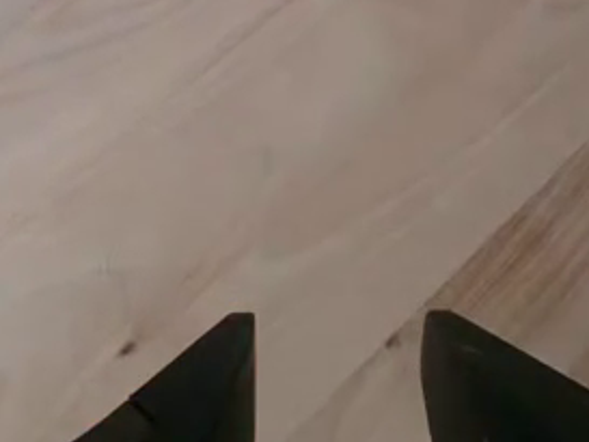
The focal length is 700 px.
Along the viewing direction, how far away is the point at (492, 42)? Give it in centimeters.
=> 22.5 cm
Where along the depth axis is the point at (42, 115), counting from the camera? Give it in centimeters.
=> 19.1 cm
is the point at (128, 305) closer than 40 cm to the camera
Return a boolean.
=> true
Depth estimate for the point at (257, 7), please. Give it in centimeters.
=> 20.8 cm
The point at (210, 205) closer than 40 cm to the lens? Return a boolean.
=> true
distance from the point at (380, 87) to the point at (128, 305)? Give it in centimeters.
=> 9.9 cm
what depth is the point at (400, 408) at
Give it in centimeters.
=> 20.6 cm
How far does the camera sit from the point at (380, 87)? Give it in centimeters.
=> 21.5 cm
